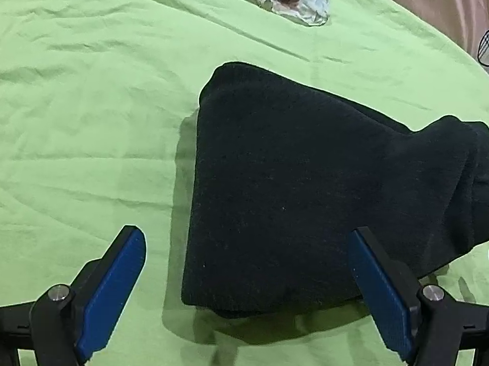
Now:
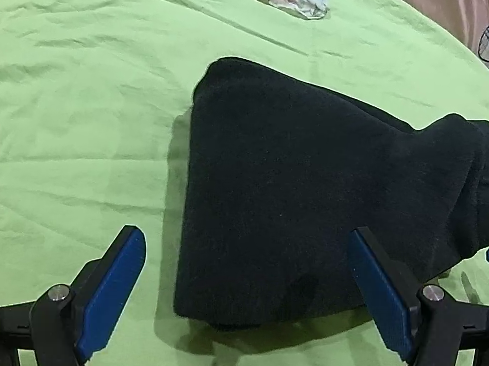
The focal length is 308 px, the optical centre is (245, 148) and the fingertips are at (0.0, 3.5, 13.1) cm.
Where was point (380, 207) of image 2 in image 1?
[379, 206]
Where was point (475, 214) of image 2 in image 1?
[470, 211]
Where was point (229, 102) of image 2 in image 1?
[234, 105]
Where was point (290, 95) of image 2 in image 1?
[289, 96]
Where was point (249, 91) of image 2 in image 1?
[252, 93]
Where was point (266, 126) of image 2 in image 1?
[268, 125]
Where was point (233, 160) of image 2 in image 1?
[238, 158]
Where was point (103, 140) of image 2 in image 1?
[113, 140]
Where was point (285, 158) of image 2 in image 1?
[286, 155]
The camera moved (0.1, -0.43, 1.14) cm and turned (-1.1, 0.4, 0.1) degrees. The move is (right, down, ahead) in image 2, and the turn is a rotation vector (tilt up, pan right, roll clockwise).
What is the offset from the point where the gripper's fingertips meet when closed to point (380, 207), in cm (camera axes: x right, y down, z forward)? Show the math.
Same point in image 1: (379, 206)
Lens distortion: too large to triangulate
Estimated depth ≈ 16.5 cm
Right of the camera ≈ 7.9 cm
Down from the camera ≈ 3.4 cm
Offset = (right, down, depth) - fingertips = (7.9, 3.4, 16.5) - (0.0, 3.5, 13.1) = (7.9, -0.1, 3.4) cm
Between the fingers? no
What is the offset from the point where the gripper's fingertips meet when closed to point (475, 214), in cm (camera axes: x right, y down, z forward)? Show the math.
Same point in image 1: (470, 211)
Lens distortion: too large to triangulate
Estimated depth ≈ 18.0 cm
Right of the camera ≈ 17.4 cm
Down from the camera ≈ 5.0 cm
Offset = (right, down, depth) - fingertips = (17.4, 5.0, 18.0) - (0.0, 3.5, 13.1) = (17.4, 1.5, 4.9) cm
Between the fingers? no
